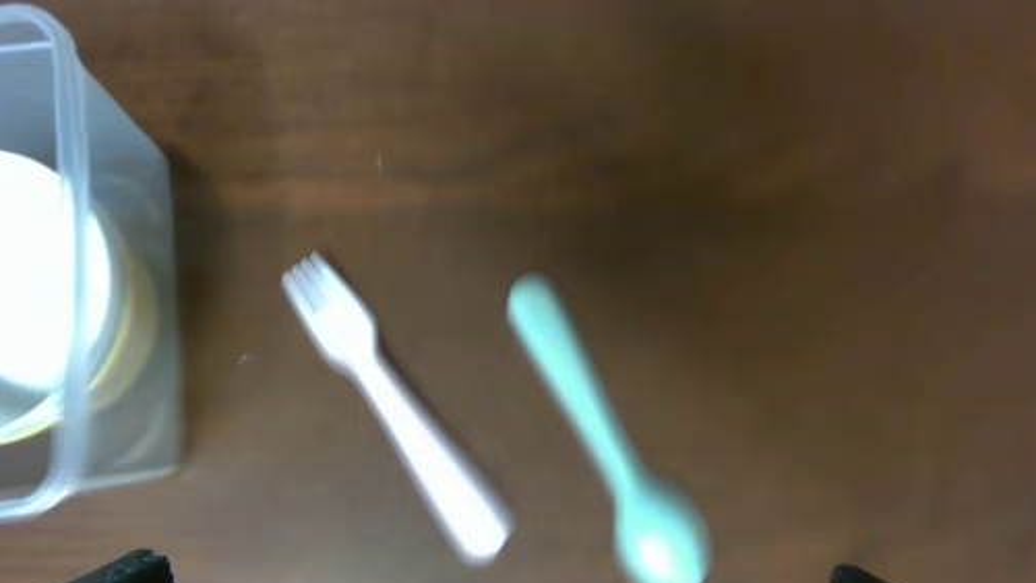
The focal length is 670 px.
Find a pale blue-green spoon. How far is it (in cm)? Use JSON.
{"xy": [662, 544], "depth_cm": 29.4}
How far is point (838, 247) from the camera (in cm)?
31.7
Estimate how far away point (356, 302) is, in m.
0.32
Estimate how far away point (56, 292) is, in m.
0.29
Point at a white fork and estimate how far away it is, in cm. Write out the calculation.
Pixel: (336, 317)
Opposite edges: (298, 263), (497, 553)
Apparent size = √((497 - 298)² + (553 - 263)²) = 352 px
True size ≈ 16.7 cm
Distance from the camera = focal length · true size / apparent size = 670 · 16.7 / 352 = 31.8 cm
